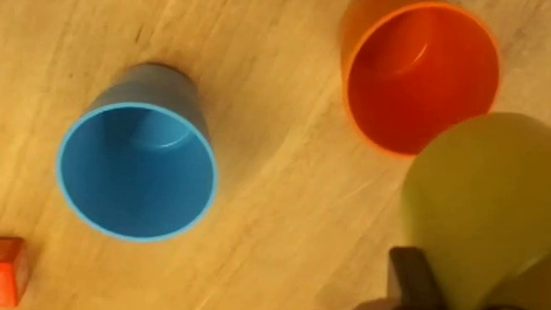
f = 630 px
(1) Camera-wise, pixel x=541, y=189 or pixel x=428, y=27, which is closer?
Solution: Pixel x=541, y=189
(2) Which sits further from the lens, pixel x=159, y=96 or the yellow cup at x=529, y=188?
Solution: Pixel x=159, y=96
(3) If you measured straight from the yellow cup at x=529, y=188 to pixel x=159, y=96 with a ruler, what would you get?
Solution: 205 mm
(4) How far is pixel x=497, y=267 to pixel x=541, y=189?
Solution: 25 mm
(5) As seen in the photo, which lies farther from the camera: pixel x=497, y=267 or pixel x=17, y=93?
Solution: Pixel x=17, y=93
(6) Q: distance between pixel x=3, y=93 and pixel x=428, y=27?
Solution: 246 mm
(7) how far away is pixel x=320, y=14 from the camera in this shot
Solution: 367 mm
(8) Depth estimate for pixel x=3, y=93, please.
Solution: 379 mm
